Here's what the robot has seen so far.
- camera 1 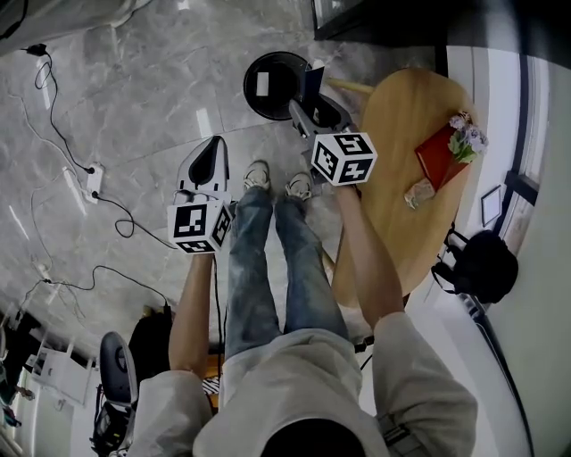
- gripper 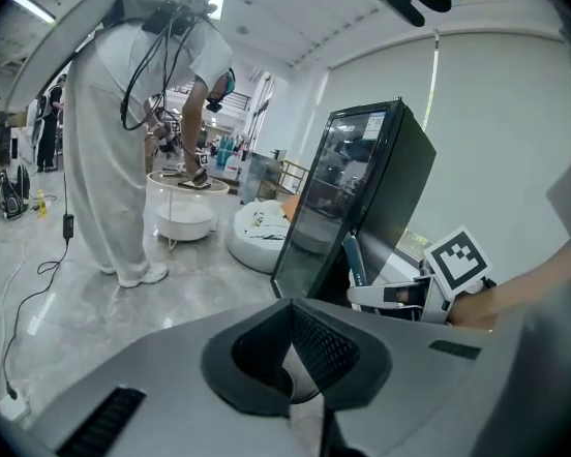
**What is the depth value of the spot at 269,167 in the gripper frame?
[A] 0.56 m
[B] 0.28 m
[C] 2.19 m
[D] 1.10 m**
[C]

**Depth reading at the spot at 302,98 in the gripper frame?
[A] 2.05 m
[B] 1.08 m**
[A]

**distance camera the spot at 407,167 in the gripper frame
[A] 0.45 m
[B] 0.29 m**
[A]

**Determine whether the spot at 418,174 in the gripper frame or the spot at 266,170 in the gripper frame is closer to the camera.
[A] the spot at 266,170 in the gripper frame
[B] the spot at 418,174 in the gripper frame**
[B]

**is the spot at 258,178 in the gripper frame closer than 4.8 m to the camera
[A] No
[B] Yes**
[B]

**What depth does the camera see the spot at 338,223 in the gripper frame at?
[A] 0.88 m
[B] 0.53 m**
[B]

